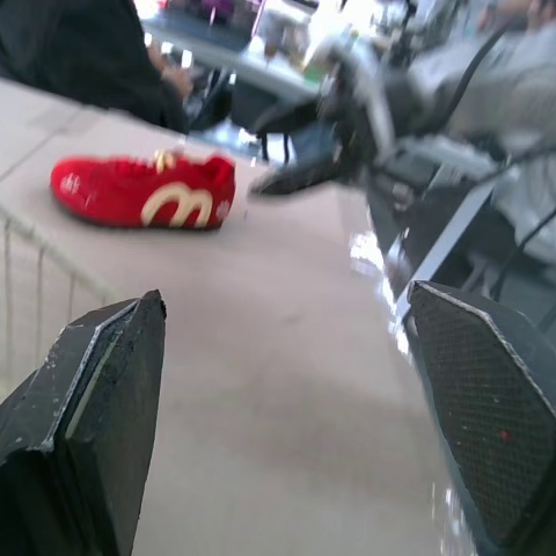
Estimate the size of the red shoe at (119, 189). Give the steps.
Actual size ≈ 15.9 cm
Endpoints: (51, 188), (234, 192)
Apparent size = √((234 - 51)² + (192 - 188)²) = 183 px
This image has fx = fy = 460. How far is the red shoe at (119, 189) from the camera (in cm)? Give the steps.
Depth = focal length × actual size / apparent size = 460 × 15.9 / 183 = 40.0 cm
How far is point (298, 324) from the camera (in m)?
0.374
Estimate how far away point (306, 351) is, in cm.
35.1
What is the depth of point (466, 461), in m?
0.078
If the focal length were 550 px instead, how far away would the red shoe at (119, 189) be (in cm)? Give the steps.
Depth = focal length × actual size / apparent size = 550 × 15.9 / 183 = 47.8 cm
